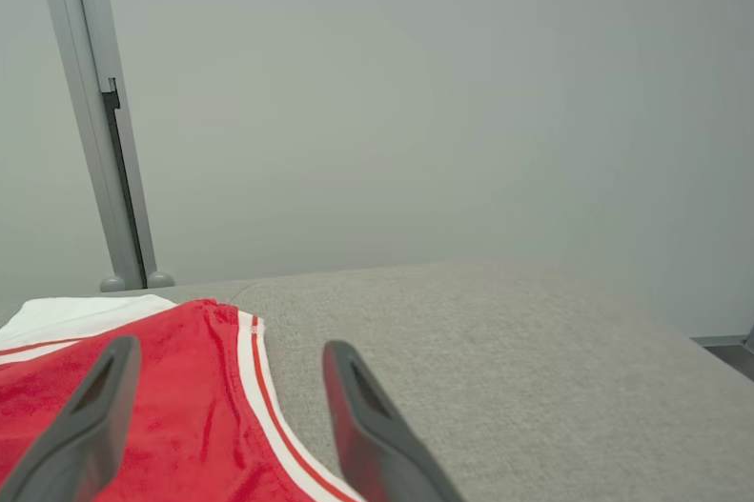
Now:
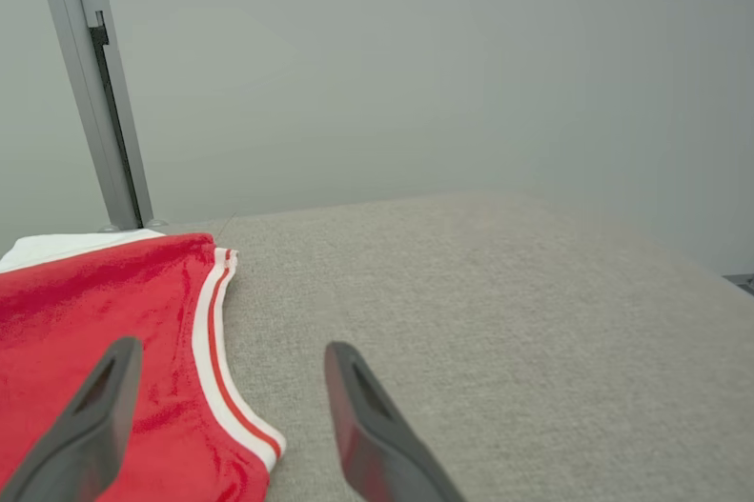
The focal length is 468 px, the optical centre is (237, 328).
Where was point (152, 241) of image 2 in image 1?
[161, 306]
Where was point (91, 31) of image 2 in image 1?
[103, 96]
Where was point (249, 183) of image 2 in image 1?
[251, 239]
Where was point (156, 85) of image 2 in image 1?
[164, 146]
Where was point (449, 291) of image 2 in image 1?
[447, 371]
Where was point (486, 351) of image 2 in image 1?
[485, 438]
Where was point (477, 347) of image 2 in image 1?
[475, 433]
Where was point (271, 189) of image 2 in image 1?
[272, 245]
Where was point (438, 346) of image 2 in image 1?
[437, 431]
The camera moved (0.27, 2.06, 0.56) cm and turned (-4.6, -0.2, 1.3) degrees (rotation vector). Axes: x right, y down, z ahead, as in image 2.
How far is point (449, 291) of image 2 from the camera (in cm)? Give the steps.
Match in image 1: (447, 371)
Lens distortion: small
With the camera's turn undone = (447, 371) rotated by (4.6, 0.2, -1.3) degrees = (449, 329)
Shift in y = 329 - 291 = 38 px
Pixels from centre = 329 - 328 = 1 px
Depth = (focal length · move down - pixels from centre · move ahead) / shift = (468 · 2.06 - 1 · 0.56) / 38 = (964.08 - 0.56) / 38 = 963.52 / 38 = 25.4 cm
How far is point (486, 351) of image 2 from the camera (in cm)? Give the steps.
Match in image 1: (485, 438)
Lens distortion: small
With the camera's turn undone = (485, 438) rotated by (4.6, 0.2, -1.3) degrees = (485, 394)
Shift in y = 394 - 351 = 43 px
Pixels from centre = 394 - 328 = 66 px
Depth = (focal length · move down - pixels from centre · move ahead) / shift = (468 · 2.06 - 66 · 0.56) / 43 = (964.08 - 36.96) / 43 = 927.12 / 43 = 21.6 cm
